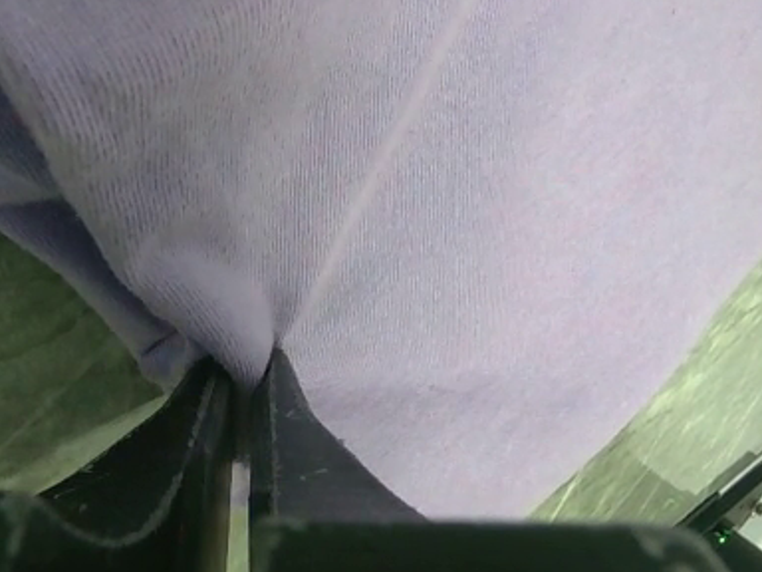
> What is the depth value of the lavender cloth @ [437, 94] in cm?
14.5cm
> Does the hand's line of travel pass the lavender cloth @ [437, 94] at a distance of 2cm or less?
no
